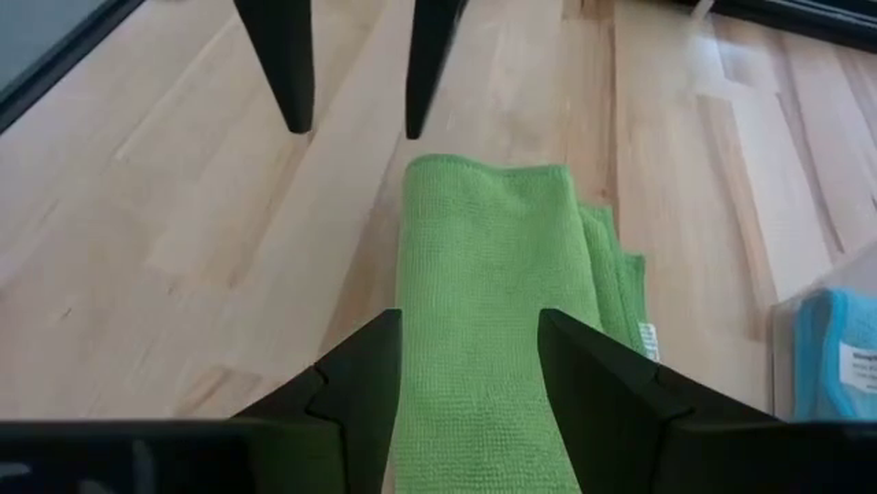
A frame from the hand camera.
Hey, is the hand aimed at the green towel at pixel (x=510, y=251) to within about 2 inches? yes
What is the Euclidean distance from the gripper fingertips to the cloth at pixel (x=836, y=320)? A rough figure will do. 8 inches
In the left-right direction, how far is the small white label at pixel (x=857, y=357) from the fingers? A rough figure will do. 7 inches right
In the wrist camera image, does the gripper need to move up or down to point straight at the small white label at pixel (x=857, y=357)? down
Would moving the gripper 5.5 inches in its pointing direction leave it still before the small white label at pixel (x=857, y=357)? no
